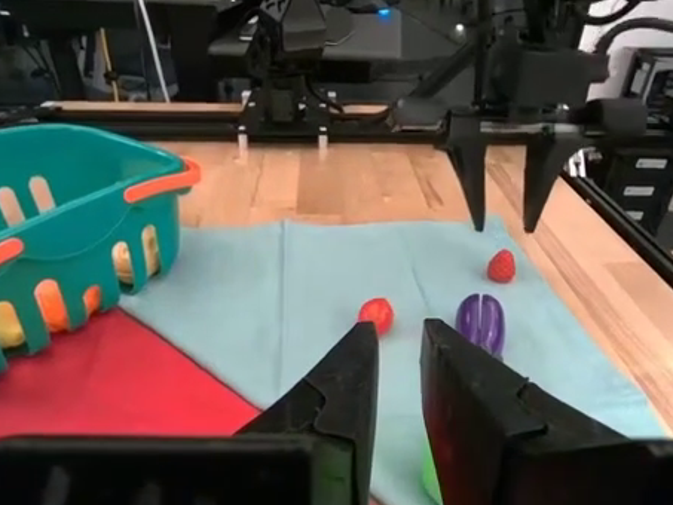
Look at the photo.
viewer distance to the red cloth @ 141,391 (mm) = 291
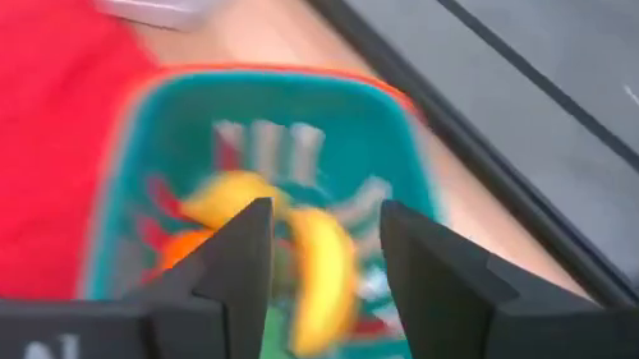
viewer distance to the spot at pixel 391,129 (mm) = 251
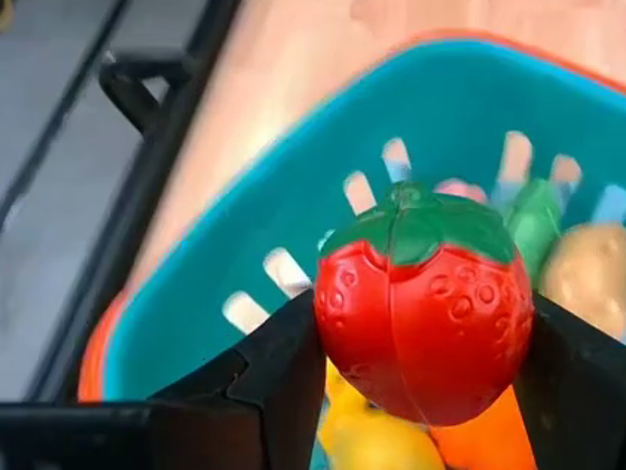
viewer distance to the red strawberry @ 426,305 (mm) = 77
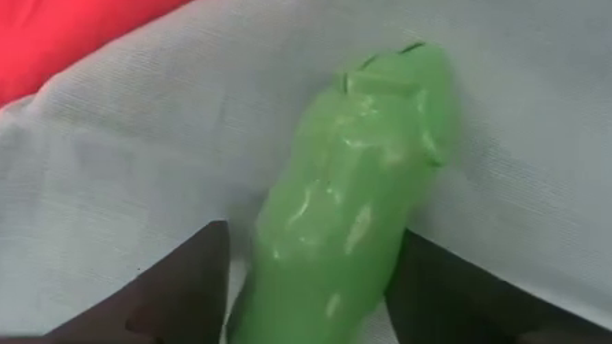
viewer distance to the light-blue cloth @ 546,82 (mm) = 109
